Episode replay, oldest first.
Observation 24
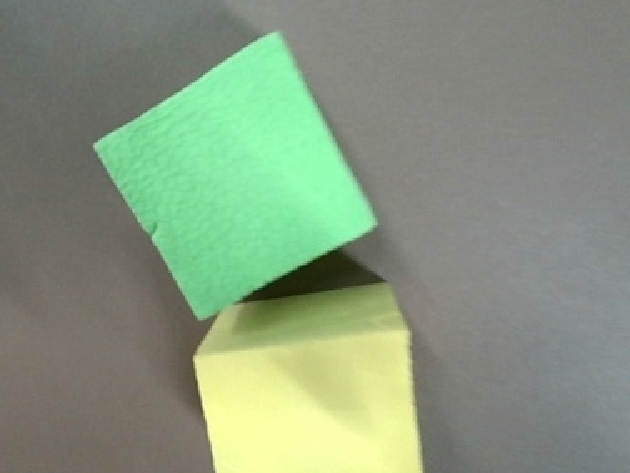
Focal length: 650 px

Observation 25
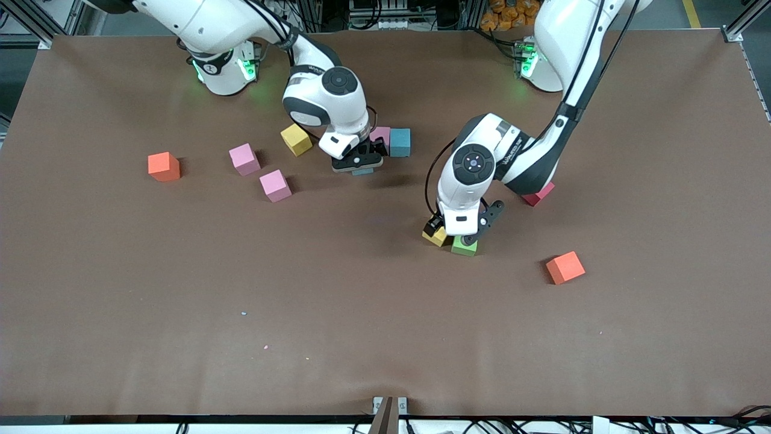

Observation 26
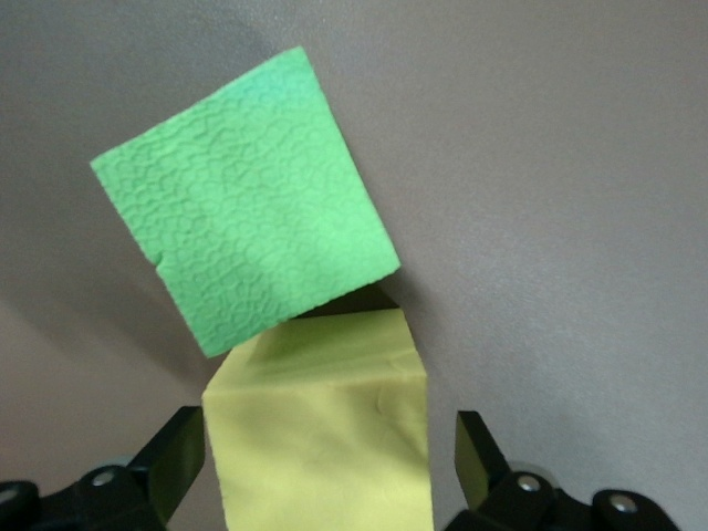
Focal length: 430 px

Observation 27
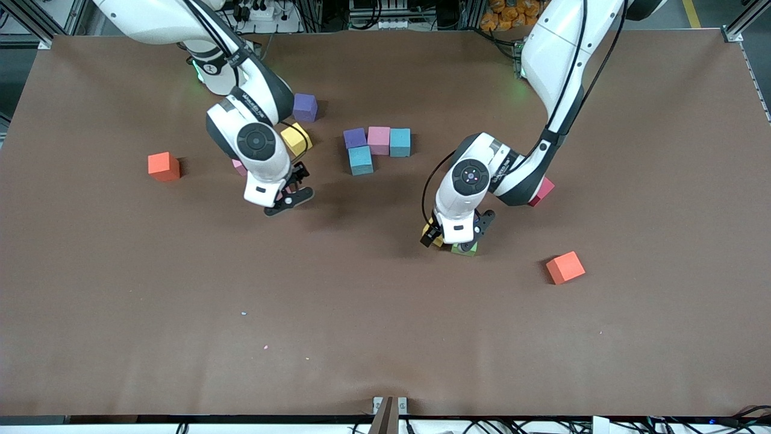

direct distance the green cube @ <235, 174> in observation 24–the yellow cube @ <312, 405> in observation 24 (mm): 71
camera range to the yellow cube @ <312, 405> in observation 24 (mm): 187
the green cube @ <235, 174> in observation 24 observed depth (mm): 179
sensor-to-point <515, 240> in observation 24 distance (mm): 239
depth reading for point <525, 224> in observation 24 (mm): 238
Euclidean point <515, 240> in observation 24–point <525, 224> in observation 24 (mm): 7
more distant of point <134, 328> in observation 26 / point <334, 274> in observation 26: point <134, 328> in observation 26
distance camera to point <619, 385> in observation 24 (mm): 247
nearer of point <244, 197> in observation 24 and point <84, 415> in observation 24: point <244, 197> in observation 24
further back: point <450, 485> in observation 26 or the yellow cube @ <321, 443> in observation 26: point <450, 485> in observation 26
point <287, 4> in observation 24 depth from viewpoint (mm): 229
